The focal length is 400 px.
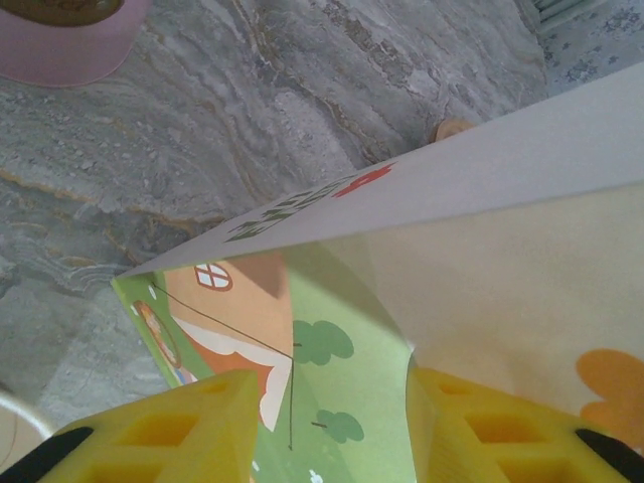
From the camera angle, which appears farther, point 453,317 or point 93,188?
point 93,188

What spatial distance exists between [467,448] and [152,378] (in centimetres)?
22.3

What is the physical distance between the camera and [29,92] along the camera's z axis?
0.21 meters

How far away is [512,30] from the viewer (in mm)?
602

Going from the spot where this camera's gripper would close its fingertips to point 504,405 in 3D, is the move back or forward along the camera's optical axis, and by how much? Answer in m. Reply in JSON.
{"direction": "back", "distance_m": 0.022}

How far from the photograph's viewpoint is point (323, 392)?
4.74 inches

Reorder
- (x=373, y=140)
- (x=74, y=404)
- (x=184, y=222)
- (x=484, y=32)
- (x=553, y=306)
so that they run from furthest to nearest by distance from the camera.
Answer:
(x=484, y=32) → (x=373, y=140) → (x=184, y=222) → (x=74, y=404) → (x=553, y=306)

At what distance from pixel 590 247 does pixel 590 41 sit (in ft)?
2.73

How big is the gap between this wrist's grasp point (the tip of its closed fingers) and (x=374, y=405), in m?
0.02

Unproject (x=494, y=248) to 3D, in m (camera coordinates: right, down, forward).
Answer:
(0.028, 0.001, 0.067)

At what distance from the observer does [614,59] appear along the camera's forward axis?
655mm

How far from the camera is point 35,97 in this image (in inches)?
8.38

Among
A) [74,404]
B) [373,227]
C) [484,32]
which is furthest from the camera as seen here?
[484,32]

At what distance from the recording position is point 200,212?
26.4 centimetres

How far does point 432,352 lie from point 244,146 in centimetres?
24.1

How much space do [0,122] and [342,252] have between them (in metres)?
0.21

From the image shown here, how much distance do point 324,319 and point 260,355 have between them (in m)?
0.04

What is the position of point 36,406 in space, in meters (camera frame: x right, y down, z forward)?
(-0.148, 0.084, 0.199)

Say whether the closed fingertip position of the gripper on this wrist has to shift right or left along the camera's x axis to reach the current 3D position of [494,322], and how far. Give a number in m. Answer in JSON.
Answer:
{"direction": "right", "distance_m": 0.029}

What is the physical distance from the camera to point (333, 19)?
361mm

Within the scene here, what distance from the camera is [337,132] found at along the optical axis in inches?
13.78

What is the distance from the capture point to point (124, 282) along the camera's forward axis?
218 millimetres

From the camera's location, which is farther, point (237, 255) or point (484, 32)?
point (484, 32)

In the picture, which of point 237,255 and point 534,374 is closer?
point 534,374

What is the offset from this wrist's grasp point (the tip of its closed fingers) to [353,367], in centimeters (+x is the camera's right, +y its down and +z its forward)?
(0.6, -0.2, 1.2)

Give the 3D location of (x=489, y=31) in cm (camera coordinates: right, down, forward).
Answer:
(23.0, -29.8, 55.3)

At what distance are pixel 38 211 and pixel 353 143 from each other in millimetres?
246
